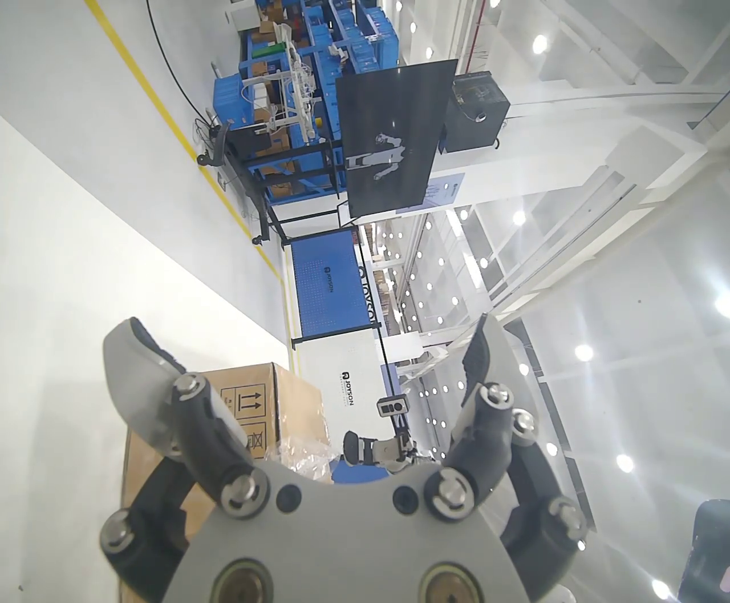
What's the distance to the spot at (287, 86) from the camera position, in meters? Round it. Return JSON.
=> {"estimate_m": 2.5}
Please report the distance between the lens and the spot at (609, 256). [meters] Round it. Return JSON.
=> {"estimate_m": 4.1}
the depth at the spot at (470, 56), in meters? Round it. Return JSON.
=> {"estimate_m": 4.2}
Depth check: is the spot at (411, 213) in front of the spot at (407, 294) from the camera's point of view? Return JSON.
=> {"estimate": true}
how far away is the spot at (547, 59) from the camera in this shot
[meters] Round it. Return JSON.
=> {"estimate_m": 3.6}
